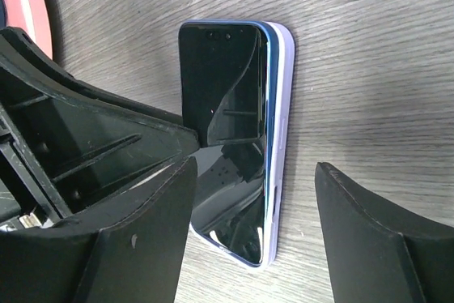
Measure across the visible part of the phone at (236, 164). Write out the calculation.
True span ~ 14.8 cm
Edge pixels: (236, 21), (236, 260)
Span in the image = 260 - 21 = 239 px
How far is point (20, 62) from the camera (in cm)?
14.5
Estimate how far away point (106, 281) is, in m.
0.07
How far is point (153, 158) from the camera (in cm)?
18.5
